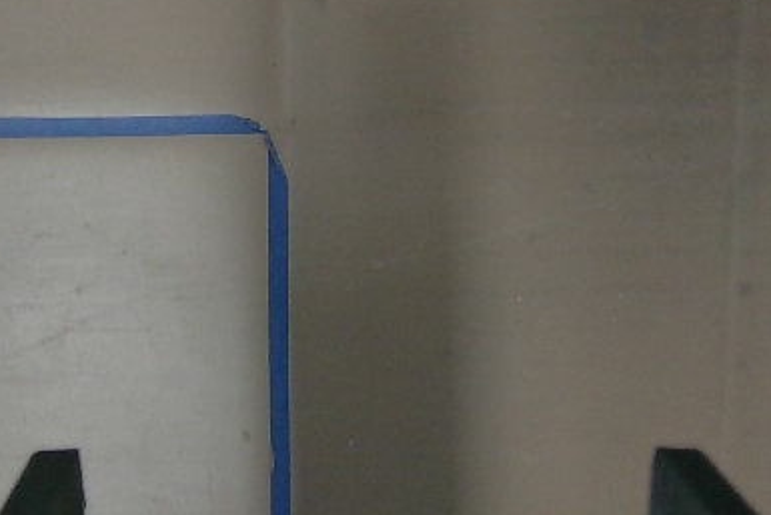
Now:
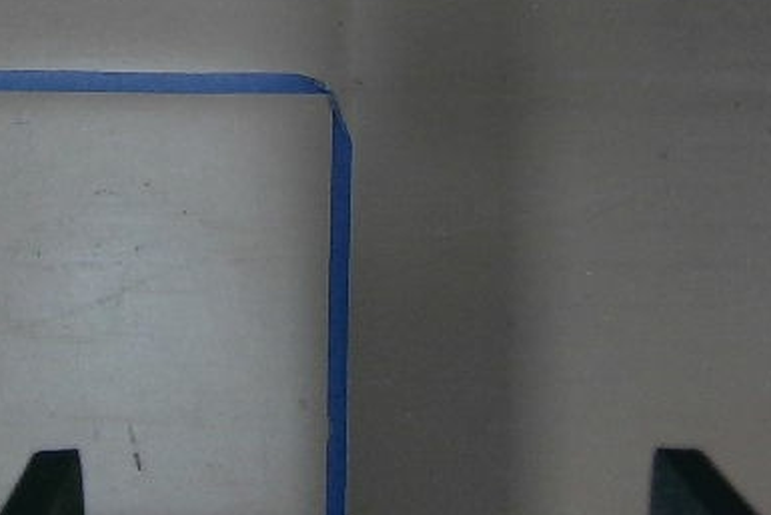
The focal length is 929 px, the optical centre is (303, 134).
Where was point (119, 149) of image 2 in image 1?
[58, 192]
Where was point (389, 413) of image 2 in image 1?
[330, 442]
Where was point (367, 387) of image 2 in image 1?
[308, 418]
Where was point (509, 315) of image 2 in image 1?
[443, 343]
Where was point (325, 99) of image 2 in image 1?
[260, 138]
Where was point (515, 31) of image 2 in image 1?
[441, 69]
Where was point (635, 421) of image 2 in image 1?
[567, 441]
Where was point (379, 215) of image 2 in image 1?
[315, 249]
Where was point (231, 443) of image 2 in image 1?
[176, 478]
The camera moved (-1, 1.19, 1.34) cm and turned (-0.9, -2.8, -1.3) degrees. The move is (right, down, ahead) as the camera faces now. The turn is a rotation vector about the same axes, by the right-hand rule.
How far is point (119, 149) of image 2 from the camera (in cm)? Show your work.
Same point in image 1: (58, 192)
Lens distortion: small
Corrected for the turn = (58, 192) rotated by (0.9, 2.8, 1.3) degrees = (105, 172)
Shift in y = 172 - 149 = 23 px
Pixels from centre = 172 - 134 = 38 px
Depth = (focal length × move down - pixels from centre × move ahead) / shift = (929 × 1.19 - 38 × 1.34) / 23 = (1105.51 - 50.92) / 23 = 1054.59 / 23 = 45.9 cm
